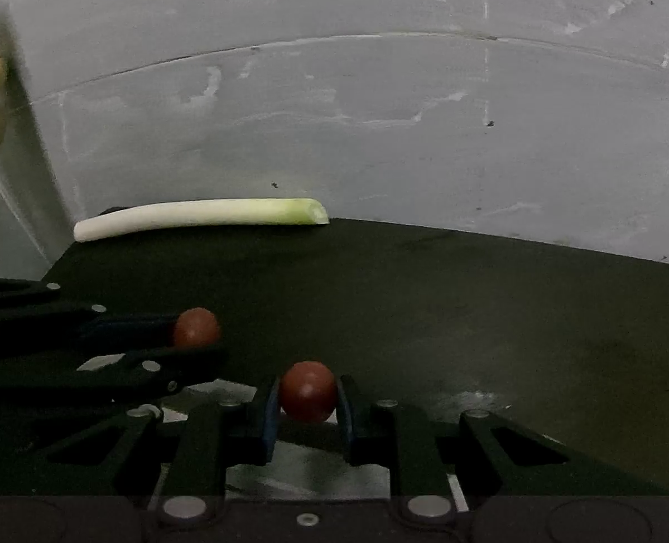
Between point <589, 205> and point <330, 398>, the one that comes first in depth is point <330, 398>.
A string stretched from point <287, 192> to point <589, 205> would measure 211 millimeters.
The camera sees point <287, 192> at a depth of 303 millimeters.
